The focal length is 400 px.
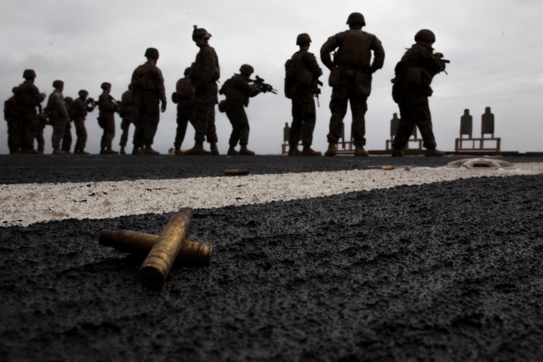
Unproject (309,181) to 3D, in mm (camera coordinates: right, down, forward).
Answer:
(209, 3, 2205)

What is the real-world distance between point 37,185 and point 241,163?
8.96 feet

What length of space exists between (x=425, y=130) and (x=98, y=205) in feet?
21.5

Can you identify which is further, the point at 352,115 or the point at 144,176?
the point at 352,115

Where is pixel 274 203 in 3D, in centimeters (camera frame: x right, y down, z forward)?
(1, 9, 151)

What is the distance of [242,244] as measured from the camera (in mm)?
1011

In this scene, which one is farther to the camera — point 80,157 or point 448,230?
point 80,157

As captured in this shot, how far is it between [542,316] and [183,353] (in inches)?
22.8

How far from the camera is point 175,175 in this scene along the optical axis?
2.63 metres

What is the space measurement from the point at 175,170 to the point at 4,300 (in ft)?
7.86

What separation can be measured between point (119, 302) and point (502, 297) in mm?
686

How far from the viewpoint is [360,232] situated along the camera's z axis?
1.13 metres

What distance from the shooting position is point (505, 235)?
1.10 metres

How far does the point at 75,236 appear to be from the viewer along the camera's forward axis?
105 cm

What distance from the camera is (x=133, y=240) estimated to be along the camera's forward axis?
2.89ft

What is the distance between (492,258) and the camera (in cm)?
93

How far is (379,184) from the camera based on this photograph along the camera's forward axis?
2.08 meters

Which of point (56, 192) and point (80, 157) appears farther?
point (80, 157)

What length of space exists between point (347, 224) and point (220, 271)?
50cm

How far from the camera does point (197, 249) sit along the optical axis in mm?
848

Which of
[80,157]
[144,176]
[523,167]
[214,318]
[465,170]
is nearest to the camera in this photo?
[214,318]

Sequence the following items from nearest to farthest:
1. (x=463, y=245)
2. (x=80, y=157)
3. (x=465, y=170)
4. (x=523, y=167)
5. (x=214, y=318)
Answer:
1. (x=214, y=318)
2. (x=463, y=245)
3. (x=465, y=170)
4. (x=523, y=167)
5. (x=80, y=157)

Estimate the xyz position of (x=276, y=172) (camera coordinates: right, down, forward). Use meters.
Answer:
(0.03, -0.06, 2.85)
